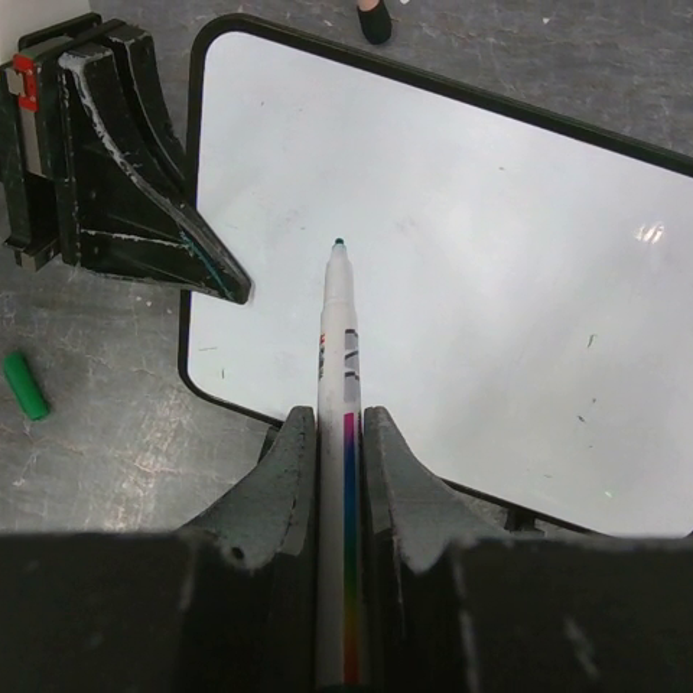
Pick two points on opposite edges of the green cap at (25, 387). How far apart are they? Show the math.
Physical size: about 4.5 cm
Edges: (9, 353), (40, 419)
Size in the image = sqrt((40 - 9)^2 + (419 - 353)^2) = 73 px
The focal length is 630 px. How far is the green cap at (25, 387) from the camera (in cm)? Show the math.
Depth = focal length * physical size / size in the image = 630 * 4.5 / 73 = 38.8 cm
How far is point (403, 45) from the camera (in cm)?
41.5
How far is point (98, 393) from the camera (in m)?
0.381
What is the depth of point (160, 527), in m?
0.371
